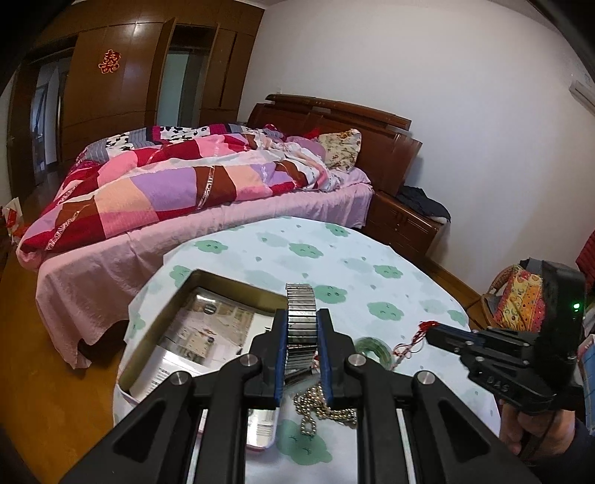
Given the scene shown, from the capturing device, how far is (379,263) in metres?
0.474

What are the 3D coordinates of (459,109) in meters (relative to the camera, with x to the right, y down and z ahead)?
(1.161, -1.073, 1.097)

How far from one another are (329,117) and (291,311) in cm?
207.0

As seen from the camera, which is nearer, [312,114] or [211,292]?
[211,292]

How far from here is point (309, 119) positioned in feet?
6.091

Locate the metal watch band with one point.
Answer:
[301, 317]

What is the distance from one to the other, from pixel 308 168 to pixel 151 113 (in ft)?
7.450

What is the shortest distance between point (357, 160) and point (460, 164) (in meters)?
0.800

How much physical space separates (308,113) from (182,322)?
7.127 ft

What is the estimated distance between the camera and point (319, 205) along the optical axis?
116.2 cm

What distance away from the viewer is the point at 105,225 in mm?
517

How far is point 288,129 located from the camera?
78.42 inches

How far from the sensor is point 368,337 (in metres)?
0.289

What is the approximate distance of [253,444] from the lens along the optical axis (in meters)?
0.158

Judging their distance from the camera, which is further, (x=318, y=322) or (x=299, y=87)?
(x=299, y=87)

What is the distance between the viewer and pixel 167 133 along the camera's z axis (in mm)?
1447

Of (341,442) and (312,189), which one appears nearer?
(341,442)

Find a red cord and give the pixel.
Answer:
[417,335]

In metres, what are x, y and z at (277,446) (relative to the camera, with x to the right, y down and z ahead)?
(-0.022, 0.185, 0.166)
